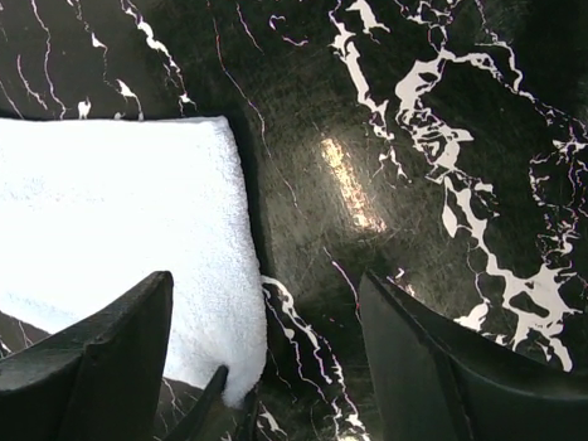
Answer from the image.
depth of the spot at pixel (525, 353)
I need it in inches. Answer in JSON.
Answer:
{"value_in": 9.9}
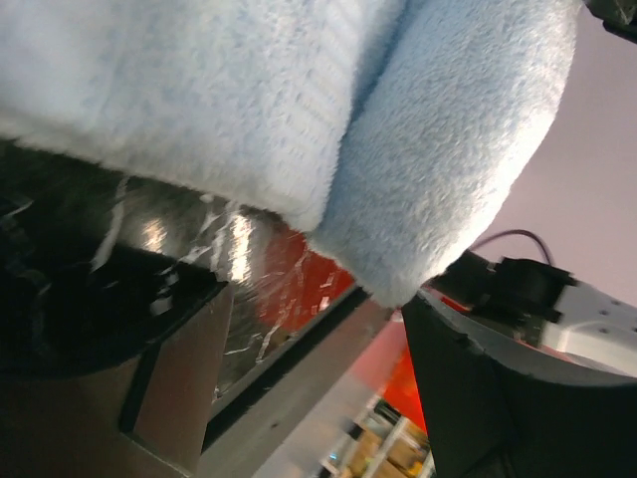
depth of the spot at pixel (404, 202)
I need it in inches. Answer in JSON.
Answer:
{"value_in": 4.7}
